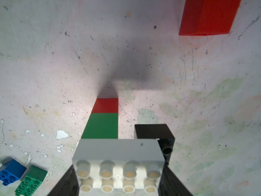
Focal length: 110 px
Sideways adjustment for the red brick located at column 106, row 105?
Left by 1.4 cm.
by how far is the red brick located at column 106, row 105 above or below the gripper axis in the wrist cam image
Up by 1.8 cm.
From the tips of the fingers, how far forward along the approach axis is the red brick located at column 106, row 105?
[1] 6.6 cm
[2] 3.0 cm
[1]
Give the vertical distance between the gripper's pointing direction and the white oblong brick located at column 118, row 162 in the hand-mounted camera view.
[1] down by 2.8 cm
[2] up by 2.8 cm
[2]
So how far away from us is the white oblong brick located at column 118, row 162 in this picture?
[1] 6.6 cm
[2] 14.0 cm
[1]
